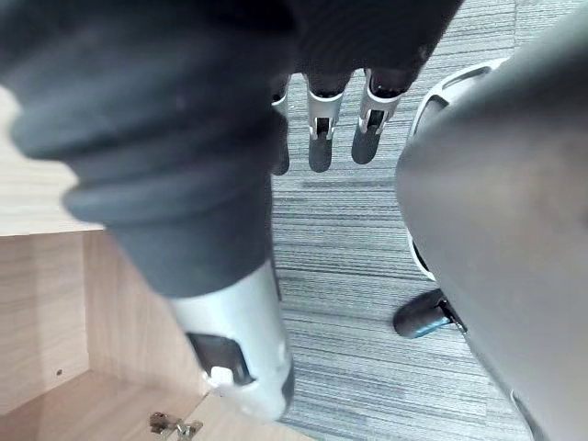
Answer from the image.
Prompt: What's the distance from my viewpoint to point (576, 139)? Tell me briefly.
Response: Looking through the camera, point (576, 139) is about 86 mm away.

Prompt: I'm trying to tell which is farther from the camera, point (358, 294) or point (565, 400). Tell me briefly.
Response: Of point (358, 294) and point (565, 400), the more remote from the camera is point (358, 294).

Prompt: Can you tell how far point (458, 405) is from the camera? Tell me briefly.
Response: Relative to the camera, point (458, 405) sits at a depth of 556 mm.

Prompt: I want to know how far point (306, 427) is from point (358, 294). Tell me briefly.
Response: Going straight from point (306, 427) to point (358, 294) covers 348 mm.

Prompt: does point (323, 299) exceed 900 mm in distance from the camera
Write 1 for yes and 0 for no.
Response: 0

